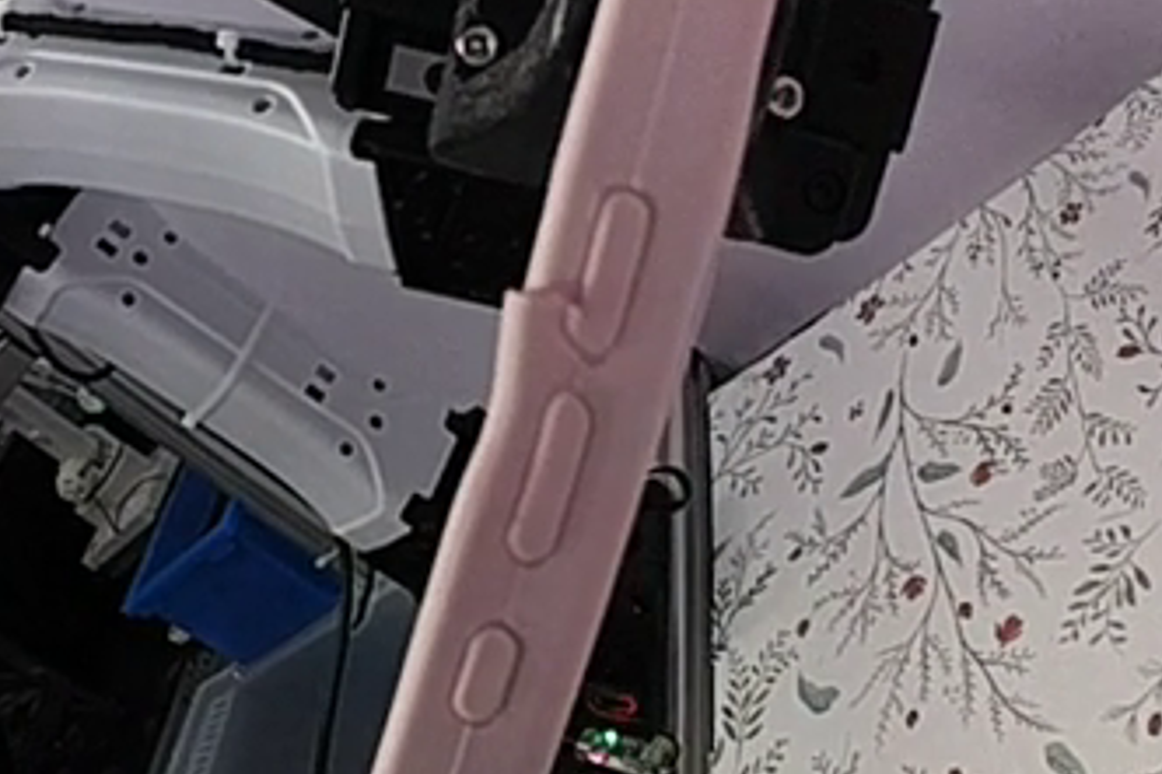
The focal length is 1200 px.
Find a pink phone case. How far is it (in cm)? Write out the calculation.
Pixel: (603, 316)
Endpoints: (540, 232), (708, 281)
Size in pixels = sqrt((708 - 540)**2 + (281 - 232)**2) = 175 px
Physical size ~ 1.2 cm
Depth = focal length * physical size / size in pixels = 1200 * 1.2 / 175 = 8.2 cm
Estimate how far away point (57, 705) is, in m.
3.248
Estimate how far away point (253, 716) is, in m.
0.874
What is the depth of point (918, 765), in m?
0.389
